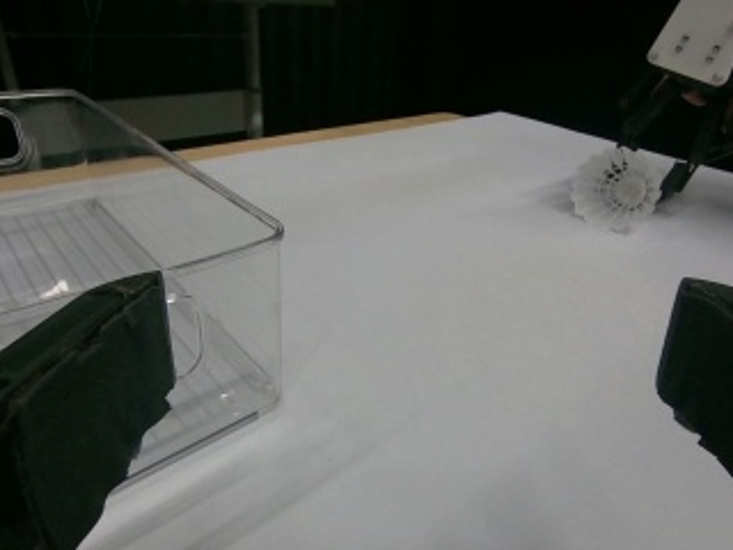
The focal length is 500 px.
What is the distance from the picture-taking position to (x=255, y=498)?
16.9 cm

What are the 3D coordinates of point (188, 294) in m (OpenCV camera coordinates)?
(-0.055, 0.006, 0.154)

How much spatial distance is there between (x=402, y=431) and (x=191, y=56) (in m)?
1.49

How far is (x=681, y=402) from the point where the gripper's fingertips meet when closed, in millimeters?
54

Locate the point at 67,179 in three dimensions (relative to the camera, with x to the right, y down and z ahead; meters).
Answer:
(-0.213, -0.068, 0.354)

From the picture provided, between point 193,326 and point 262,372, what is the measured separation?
37mm

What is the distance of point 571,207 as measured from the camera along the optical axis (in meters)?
0.42

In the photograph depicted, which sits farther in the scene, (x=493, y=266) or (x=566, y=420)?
(x=493, y=266)

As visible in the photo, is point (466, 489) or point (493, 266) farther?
point (493, 266)

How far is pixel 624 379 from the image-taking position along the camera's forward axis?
236 millimetres

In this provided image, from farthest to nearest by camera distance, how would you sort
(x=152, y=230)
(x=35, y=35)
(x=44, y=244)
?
(x=35, y=35)
(x=44, y=244)
(x=152, y=230)

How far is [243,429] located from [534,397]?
0.413 ft

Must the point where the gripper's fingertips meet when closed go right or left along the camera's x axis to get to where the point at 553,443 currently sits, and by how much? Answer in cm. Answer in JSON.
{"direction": "right", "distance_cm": 6.5}

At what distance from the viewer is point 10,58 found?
1269 mm

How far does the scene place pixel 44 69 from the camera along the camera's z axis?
1.31 metres

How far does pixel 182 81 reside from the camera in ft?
4.72

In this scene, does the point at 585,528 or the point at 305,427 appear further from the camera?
the point at 305,427

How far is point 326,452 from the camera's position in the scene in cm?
18.8

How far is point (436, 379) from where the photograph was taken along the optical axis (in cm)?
22.7

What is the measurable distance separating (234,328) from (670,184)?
38.4cm

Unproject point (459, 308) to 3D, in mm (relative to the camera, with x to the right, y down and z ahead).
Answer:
(52, 19, 279)

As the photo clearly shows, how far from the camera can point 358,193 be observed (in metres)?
0.41

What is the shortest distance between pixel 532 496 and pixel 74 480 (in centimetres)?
15.9

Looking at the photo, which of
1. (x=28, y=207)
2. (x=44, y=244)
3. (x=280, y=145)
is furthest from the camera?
(x=280, y=145)

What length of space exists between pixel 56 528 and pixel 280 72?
1596mm

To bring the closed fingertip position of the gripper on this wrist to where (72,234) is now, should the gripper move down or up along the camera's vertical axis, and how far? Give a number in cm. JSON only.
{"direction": "up", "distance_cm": 3.3}

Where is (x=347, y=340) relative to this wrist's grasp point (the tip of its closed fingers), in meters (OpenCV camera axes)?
(-0.020, 0.025, 0.134)
